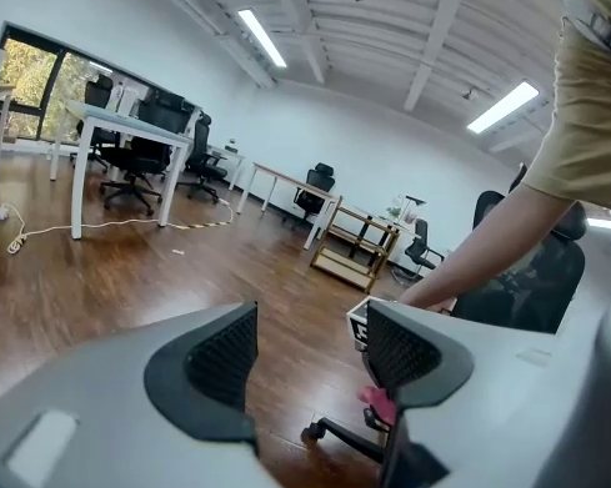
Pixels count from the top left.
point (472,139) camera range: 2.2 m
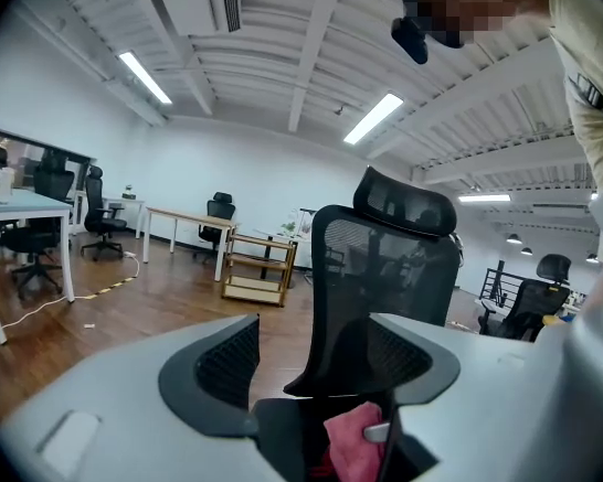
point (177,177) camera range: 2.7 m
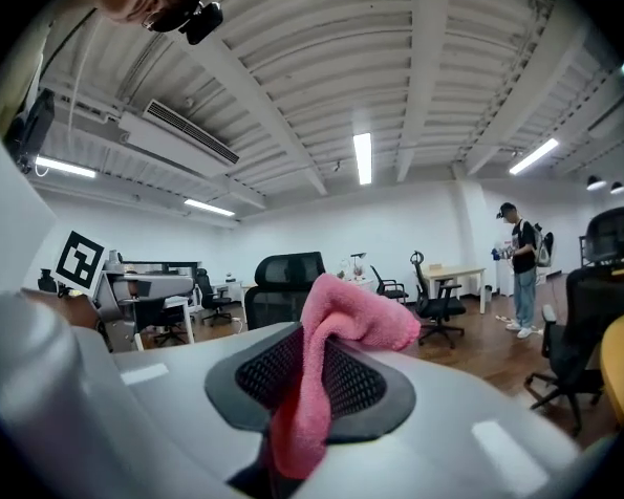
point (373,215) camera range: 3.2 m
